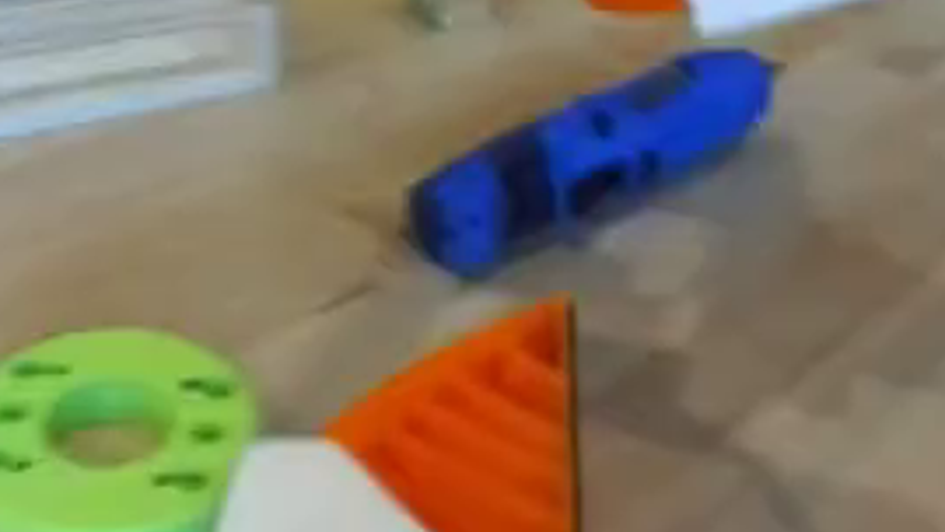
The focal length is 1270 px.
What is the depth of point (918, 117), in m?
0.66
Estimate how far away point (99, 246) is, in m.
0.47
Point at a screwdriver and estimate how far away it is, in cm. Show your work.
Position in the image: (593, 155)
Edge pixels: (567, 103), (620, 210)
Apparent span = √((620 - 567)² + (210 - 103)²) = 119 px
Real span ≈ 5.0 cm
Depth = focal length × real span / apparent span = 1270 × 5.0 / 119 = 53.4 cm
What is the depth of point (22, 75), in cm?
52.0
